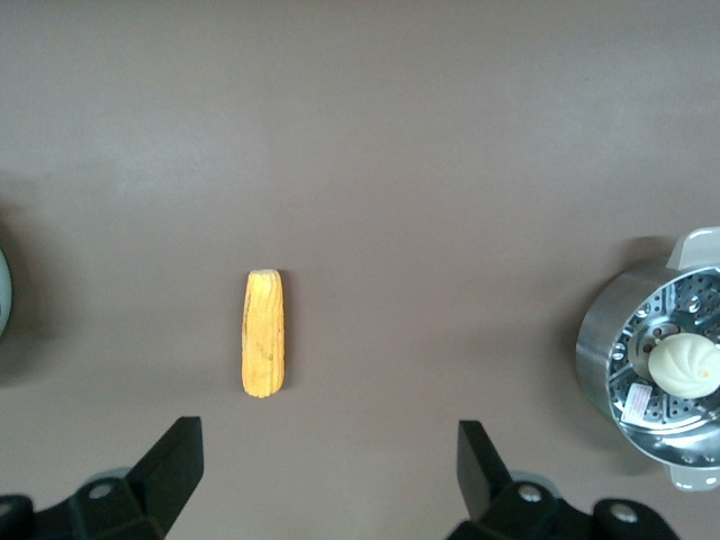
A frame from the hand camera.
depth at point column 209, row 296:
21.6 in
point column 496, row 53/point column 242, row 441 farther from lens:
point column 242, row 441
point column 455, row 180 camera distance:
20.3 in
